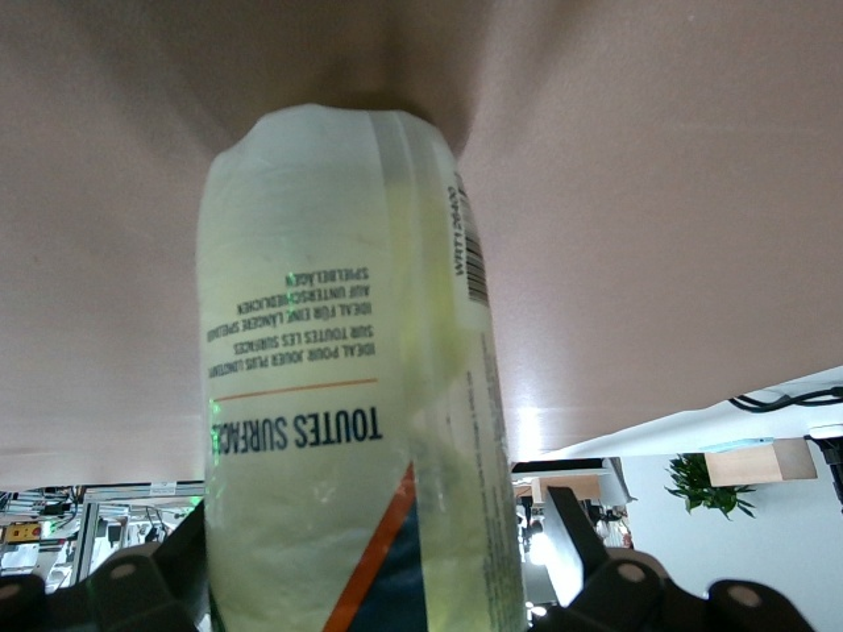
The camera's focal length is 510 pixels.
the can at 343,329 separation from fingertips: 8.4cm.
